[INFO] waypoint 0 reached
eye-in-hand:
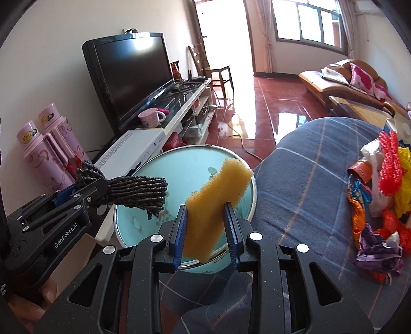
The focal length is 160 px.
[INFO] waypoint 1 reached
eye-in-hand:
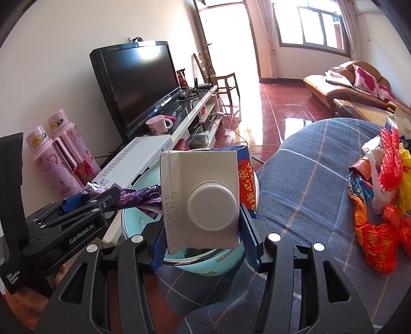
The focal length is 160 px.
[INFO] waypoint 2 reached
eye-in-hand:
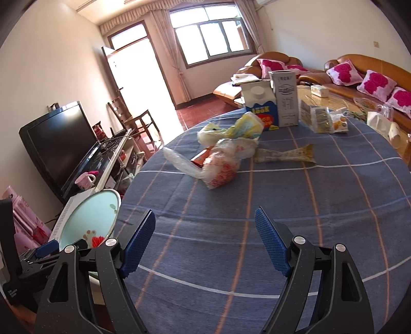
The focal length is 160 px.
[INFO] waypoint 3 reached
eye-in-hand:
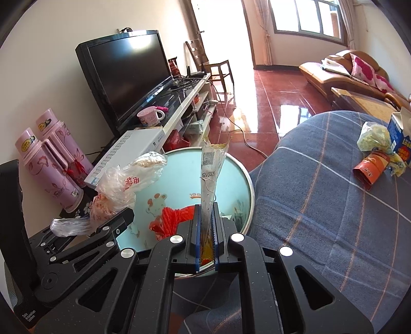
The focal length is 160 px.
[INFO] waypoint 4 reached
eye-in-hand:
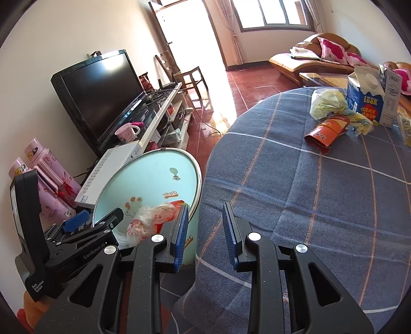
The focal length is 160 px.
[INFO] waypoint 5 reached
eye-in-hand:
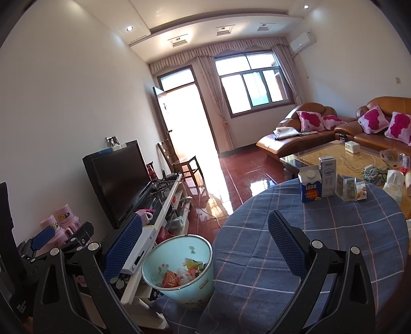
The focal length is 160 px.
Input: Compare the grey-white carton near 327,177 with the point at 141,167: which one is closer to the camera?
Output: The grey-white carton near 327,177
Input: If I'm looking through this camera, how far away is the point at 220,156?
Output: 3.838 m
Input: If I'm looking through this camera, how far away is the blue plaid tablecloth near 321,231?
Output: 0.298 m
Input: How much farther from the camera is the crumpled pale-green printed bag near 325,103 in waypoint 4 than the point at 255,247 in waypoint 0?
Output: 0.121 m
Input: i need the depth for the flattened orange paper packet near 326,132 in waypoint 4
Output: 0.175 m
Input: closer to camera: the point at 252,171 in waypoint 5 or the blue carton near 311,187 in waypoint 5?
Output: The blue carton near 311,187 in waypoint 5
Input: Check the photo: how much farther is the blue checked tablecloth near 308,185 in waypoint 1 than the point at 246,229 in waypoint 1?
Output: 0.090 m
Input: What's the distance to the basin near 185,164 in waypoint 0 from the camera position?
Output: 0.320 m
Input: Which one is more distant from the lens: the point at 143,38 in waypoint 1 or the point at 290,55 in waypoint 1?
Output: The point at 290,55 in waypoint 1
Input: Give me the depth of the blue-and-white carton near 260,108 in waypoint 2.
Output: 0.310 m
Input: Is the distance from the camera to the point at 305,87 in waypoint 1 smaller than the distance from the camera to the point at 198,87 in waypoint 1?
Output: No
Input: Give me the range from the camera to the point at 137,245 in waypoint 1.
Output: 0.070 m
